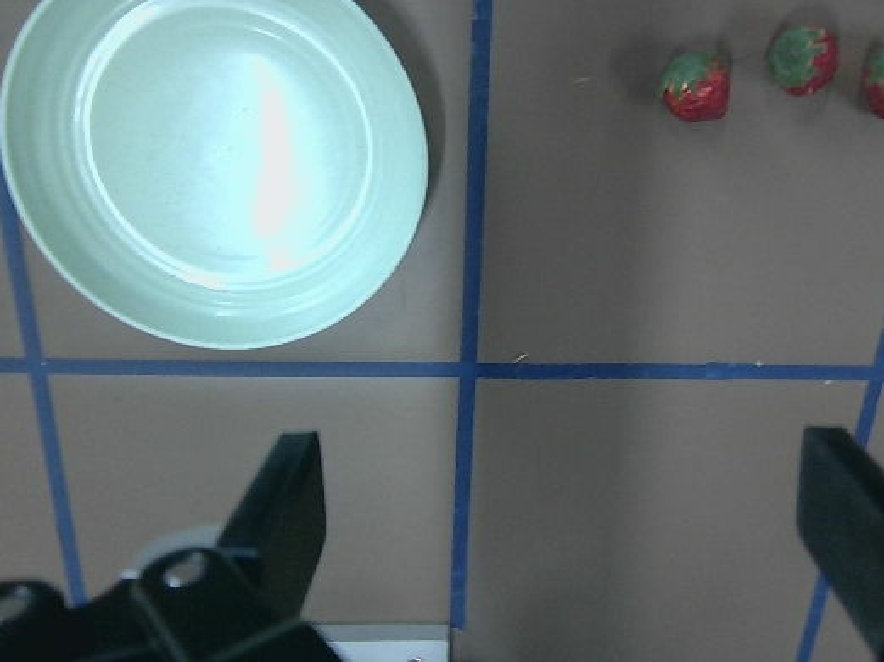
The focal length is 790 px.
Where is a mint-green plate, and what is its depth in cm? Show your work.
Pixel: (214, 157)
Edge pixels: (0, 141), (425, 141)
Apparent size = 425 - 0 = 425 px
Physical size: about 19.6 cm
Distance = focal length * physical size / apparent size = 790 * 19.6 / 425 = 36.4 cm
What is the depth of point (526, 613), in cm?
52.0
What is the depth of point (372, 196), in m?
0.39
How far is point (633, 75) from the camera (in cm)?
39.1
